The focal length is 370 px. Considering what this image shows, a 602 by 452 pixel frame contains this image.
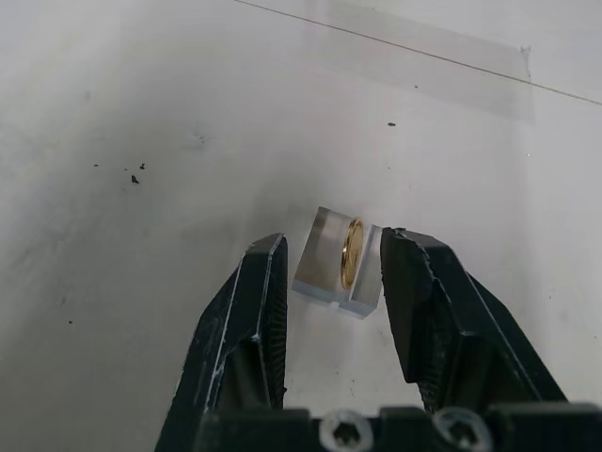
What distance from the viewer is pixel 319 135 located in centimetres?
17.2

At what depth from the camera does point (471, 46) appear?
0.219 meters

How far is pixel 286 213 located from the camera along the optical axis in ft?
0.493

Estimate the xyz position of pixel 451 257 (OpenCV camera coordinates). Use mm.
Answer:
(31, 6, 74)

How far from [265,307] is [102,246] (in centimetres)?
9.5

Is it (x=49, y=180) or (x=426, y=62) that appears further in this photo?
(x=426, y=62)

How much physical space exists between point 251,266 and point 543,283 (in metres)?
0.132

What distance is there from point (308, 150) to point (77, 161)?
97 millimetres

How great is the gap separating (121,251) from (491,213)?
0.503 ft

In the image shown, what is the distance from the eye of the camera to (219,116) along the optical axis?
0.170 metres

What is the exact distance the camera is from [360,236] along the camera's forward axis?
0.435 feet

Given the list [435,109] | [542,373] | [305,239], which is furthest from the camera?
[435,109]

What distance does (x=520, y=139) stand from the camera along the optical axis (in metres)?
0.188

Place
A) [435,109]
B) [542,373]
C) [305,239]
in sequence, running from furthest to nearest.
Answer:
1. [435,109]
2. [305,239]
3. [542,373]

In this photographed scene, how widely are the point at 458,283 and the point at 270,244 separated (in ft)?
0.132

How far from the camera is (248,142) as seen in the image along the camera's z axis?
165mm

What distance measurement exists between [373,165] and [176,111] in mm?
93

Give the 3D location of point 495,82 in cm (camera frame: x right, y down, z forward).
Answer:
(11.2, -8.1, 20.7)

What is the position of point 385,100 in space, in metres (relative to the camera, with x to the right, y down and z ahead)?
(0.046, -0.064, 0.189)

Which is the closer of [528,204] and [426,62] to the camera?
[528,204]

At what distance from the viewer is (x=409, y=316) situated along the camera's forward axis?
0.243 feet

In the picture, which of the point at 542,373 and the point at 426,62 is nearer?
the point at 542,373

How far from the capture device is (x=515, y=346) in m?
0.061
